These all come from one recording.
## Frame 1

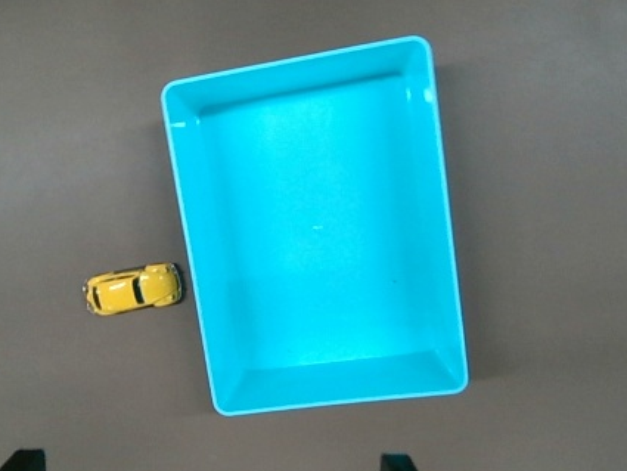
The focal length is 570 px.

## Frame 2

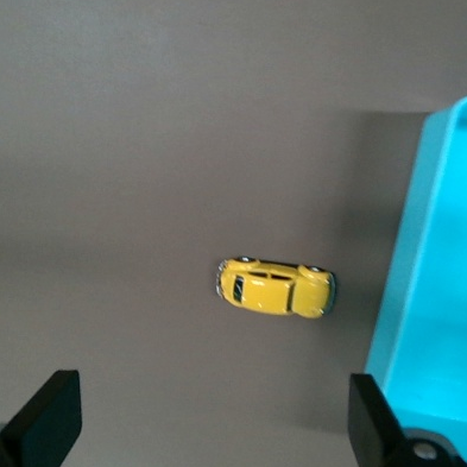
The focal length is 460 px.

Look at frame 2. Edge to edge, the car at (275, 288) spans 2 in.
